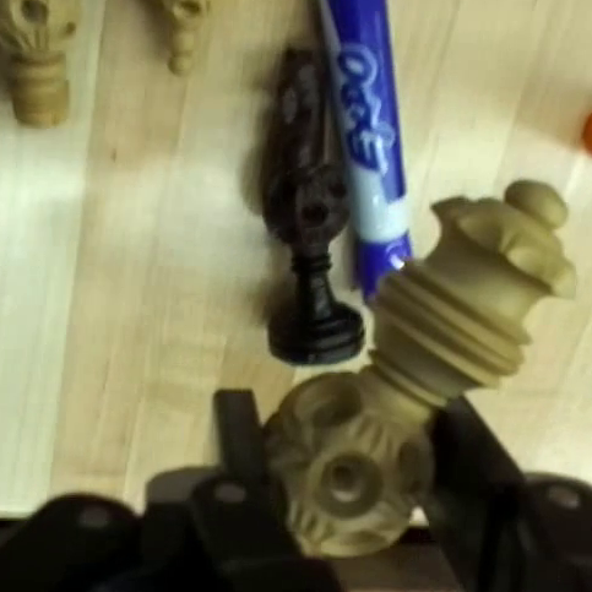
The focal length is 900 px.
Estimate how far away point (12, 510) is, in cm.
30.4
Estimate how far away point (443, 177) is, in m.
0.28
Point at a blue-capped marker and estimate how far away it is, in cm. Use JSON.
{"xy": [383, 245], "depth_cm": 27.2}
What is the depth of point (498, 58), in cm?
27.2
